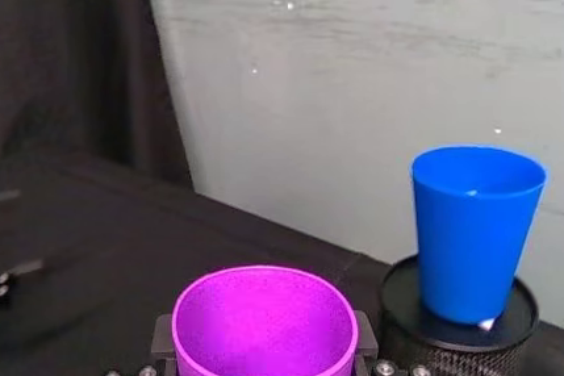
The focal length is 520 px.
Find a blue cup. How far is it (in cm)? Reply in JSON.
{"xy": [494, 208], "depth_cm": 23.4}
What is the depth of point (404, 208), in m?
0.776
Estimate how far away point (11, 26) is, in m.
0.789
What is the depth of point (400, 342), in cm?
27.8
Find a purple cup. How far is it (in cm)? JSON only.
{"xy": [264, 334], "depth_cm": 16.9}
